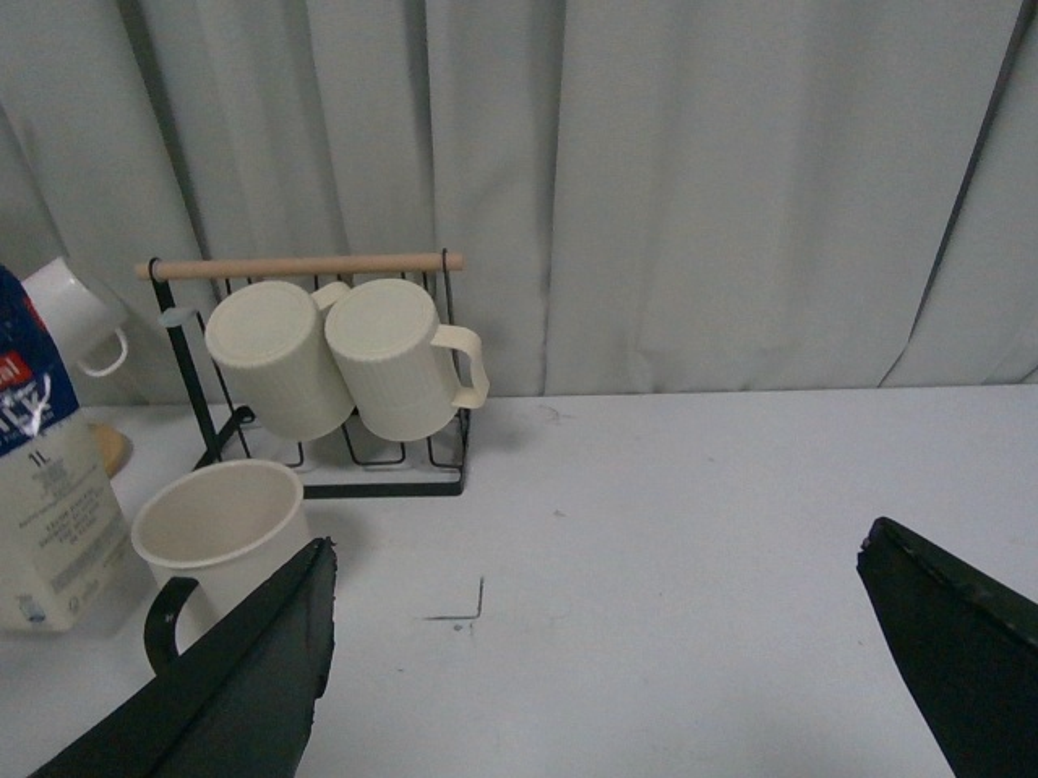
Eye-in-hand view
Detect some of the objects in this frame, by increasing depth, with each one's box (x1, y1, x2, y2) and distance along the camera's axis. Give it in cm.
- white mug: [204, 280, 354, 441]; 41.4 cm
- white mug: [324, 279, 490, 441]; 41.6 cm
- white mug: [131, 459, 311, 643]; 42.1 cm
- white mug: [23, 258, 128, 378]; 47.6 cm
- black dish rack: [136, 250, 470, 499]; 52.8 cm

